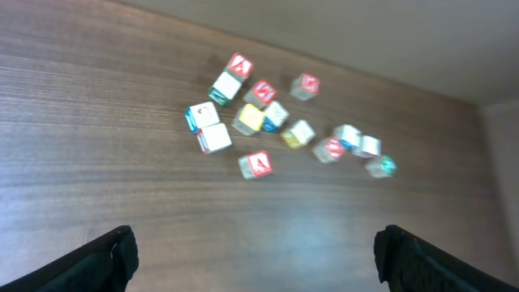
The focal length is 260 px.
### Sideways adjustment for the bee block at 255,163 (metres)?
0.007 m left

### How far should I advance the hand so its fingertips are level with the bee block at 255,163 (metres)?
Approx. 0.233 m

### Is the gripper lined up with the yellow block at 253,116 to within 0.032 m?
No

### How far does the hand need to go straight ahead to be even with the yellow block at 253,116 (metres)?
Approx. 0.273 m

